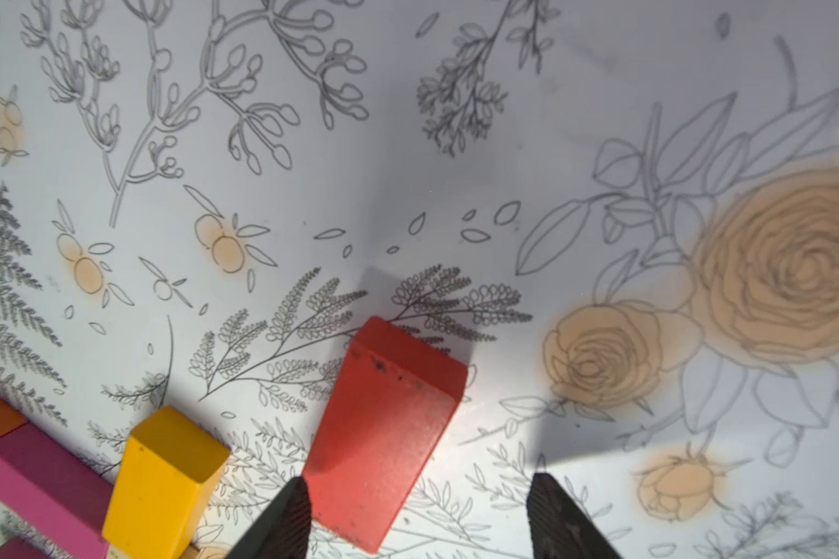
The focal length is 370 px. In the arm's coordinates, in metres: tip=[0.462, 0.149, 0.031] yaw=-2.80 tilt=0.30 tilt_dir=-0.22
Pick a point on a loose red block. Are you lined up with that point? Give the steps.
Loose red block: pixel (385, 428)
Going straight down, the gripper lands at: (418, 495)
Gap right in the picture ≈ -0.009 m
Gap up in the picture ≈ 0.018 m
Picture right, in the arm's axes = (cos(yaw), sin(yaw)) = (cos(-2.80), sin(-2.80)) = (-0.942, -0.335)
Picture up, in the arm's axes = (-sin(yaw), cos(yaw)) = (0.335, -0.942)
Move = gap right × picture right + gap up × picture up = -0.009 × (-0.942, -0.335) + 0.018 × (0.335, -0.942) = (0.015, -0.014) m
Goal = tip + move = (0.462, 0.149) + (0.015, -0.014) = (0.477, 0.135) m
Length of the move = √(0.015² + (-0.014)²) = 0.021 m
Lined up (within 0.02 m)? 0.021 ≥ 0.02, so no
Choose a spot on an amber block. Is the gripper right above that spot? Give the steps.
Amber block: pixel (162, 484)
Going straight down, the gripper lands at: (418, 495)
Gap right in the picture ≈ -0.087 m
Gap up in the picture ≈ -0.018 m (as if seen from straight overhead; perspective puts the point's pixel above the landing spot)
Picture right, in the arm's axes = (cos(yaw), sin(yaw)) = (cos(-2.80), sin(-2.80)) = (-0.942, -0.335)
Picture up, in the arm's axes = (-sin(yaw), cos(yaw)) = (0.335, -0.942)
Move = gap right × picture right + gap up × picture up = -0.087 × (-0.942, -0.335) + (-0.018) × (0.335, -0.942) = (0.076, 0.046) m
Goal = tip + move = (0.462, 0.149) + (0.076, 0.046) = (0.538, 0.195) m
Length of the move = √(0.076² + 0.046²) = 0.089 m
Lined up (within 0.02 m)? 0.089 ≥ 0.02, so no
